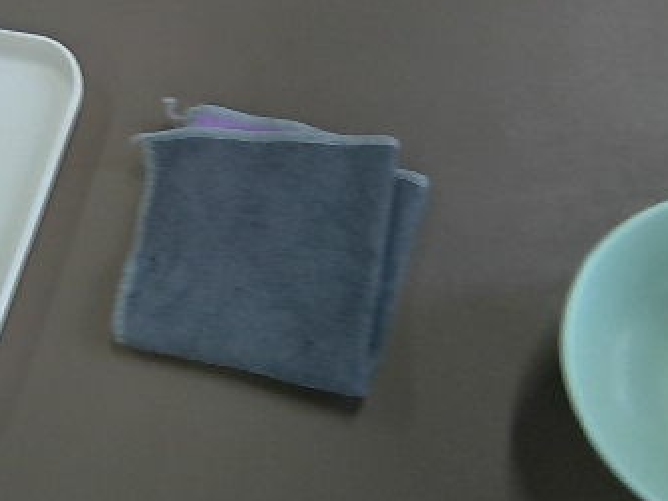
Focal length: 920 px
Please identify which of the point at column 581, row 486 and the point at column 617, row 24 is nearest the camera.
the point at column 581, row 486
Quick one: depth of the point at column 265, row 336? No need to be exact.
418mm
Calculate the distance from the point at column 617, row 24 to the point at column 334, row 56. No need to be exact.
138mm
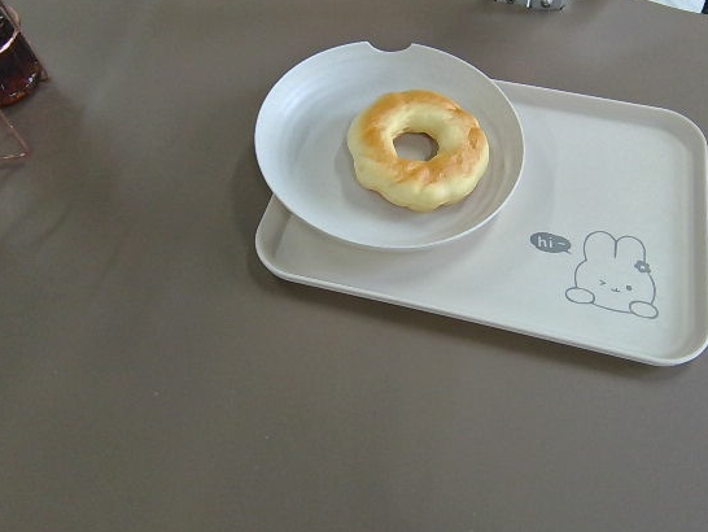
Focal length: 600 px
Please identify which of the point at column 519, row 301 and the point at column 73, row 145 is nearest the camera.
the point at column 519, row 301
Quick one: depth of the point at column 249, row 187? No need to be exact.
463mm
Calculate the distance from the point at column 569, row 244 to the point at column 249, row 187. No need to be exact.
241mm
